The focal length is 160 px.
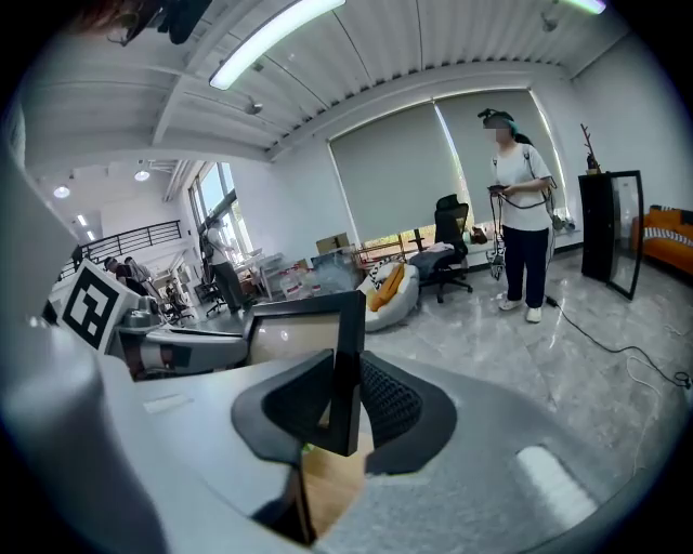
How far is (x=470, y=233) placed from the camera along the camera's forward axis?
6.228 feet

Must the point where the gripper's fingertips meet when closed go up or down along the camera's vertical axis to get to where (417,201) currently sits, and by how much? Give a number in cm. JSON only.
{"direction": "up", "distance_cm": 101.8}

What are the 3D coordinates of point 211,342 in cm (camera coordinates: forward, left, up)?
(11.6, 12.3, -6.6)

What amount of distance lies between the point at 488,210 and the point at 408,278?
64.96 inches

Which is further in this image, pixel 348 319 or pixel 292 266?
pixel 292 266

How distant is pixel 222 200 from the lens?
11.874 feet

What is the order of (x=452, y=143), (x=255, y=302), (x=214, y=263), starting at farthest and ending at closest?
(x=255, y=302) → (x=214, y=263) → (x=452, y=143)

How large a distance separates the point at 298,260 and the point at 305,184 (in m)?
1.338

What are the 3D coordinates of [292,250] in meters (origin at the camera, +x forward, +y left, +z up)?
(2.922, 0.997, 0.366)

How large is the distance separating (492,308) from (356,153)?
2590 millimetres

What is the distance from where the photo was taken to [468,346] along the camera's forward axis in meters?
0.945

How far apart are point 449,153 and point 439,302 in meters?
1.977

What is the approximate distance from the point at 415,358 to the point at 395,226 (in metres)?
1.823

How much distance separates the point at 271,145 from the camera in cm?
220.6

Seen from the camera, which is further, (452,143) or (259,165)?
(259,165)

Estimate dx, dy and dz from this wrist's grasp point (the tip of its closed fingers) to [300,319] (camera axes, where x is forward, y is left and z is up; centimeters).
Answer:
(2.3, 3.1, 1.2)

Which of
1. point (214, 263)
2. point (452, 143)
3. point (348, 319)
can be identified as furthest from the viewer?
point (214, 263)

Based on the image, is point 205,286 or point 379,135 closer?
point 379,135

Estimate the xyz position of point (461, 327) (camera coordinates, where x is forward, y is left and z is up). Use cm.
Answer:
(114.3, -95.1, -47.4)

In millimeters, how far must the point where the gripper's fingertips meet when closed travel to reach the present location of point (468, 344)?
1326

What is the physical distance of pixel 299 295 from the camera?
8.105ft

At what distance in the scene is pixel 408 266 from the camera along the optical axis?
1.632 m

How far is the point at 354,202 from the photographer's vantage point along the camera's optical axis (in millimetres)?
2397

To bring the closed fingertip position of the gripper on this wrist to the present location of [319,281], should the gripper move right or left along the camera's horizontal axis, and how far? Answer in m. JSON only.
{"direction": "left", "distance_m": 0.371}

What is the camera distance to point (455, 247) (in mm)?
1530

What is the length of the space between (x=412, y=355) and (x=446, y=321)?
47.9 cm

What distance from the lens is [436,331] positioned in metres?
1.222
